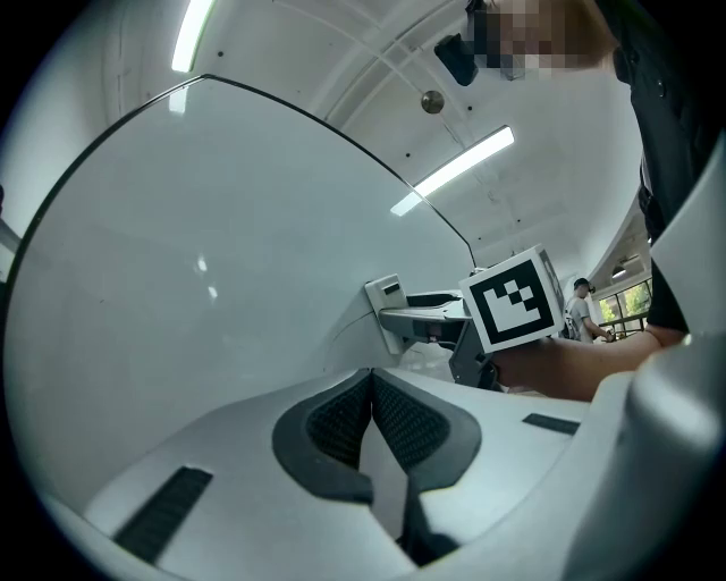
Is the eraser @ column 389, row 304 out past 20 centimetres from the camera? Yes.
What's the z-distance of point column 354, row 289 from the camera? (in cm) Leave out the unit. 25.6
How far is point column 494, row 151 from where the picture was taken? (in cm) Leave out the unit. 119.3
